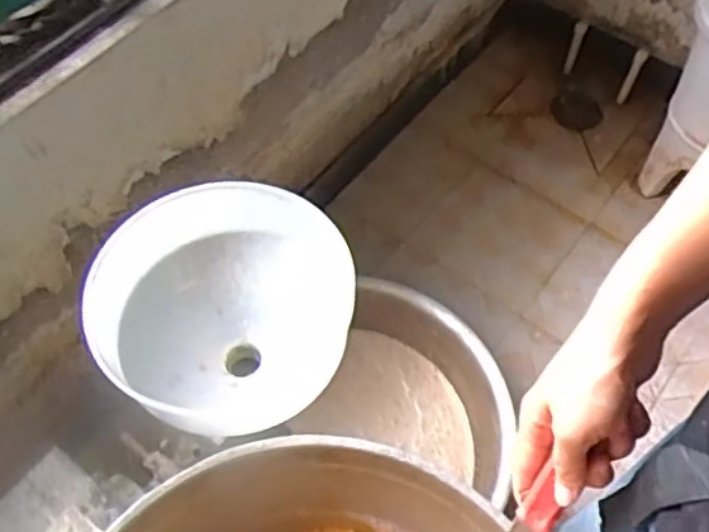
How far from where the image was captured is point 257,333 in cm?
84.2

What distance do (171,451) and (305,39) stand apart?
2.280 feet

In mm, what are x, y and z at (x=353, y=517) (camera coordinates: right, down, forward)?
(-1, 221, 656)

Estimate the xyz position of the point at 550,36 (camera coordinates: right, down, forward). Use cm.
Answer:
(47.3, -55.6, 180.8)

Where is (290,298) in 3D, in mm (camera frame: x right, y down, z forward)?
(-70, 36, 823)

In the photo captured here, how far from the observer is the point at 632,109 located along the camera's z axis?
1.777 metres

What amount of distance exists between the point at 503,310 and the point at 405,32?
605 mm

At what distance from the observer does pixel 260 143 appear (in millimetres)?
1320

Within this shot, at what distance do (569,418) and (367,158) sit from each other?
1.262m

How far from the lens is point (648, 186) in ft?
5.548

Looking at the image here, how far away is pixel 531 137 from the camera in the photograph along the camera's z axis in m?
1.803

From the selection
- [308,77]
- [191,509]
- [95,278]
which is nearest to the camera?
[191,509]

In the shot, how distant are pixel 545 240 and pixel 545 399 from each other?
47.09 inches

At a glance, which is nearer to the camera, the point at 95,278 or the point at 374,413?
the point at 95,278

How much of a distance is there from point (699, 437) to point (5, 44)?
83.9 cm

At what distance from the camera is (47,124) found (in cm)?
90.2

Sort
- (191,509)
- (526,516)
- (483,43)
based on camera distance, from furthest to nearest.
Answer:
(483,43), (191,509), (526,516)

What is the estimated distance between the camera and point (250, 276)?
0.842 m

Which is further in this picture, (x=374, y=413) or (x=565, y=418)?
(x=374, y=413)

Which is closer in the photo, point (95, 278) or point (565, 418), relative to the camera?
point (565, 418)

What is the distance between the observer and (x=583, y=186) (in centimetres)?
171.7

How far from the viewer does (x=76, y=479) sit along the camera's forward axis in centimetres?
77.5

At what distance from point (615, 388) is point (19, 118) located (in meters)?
0.727
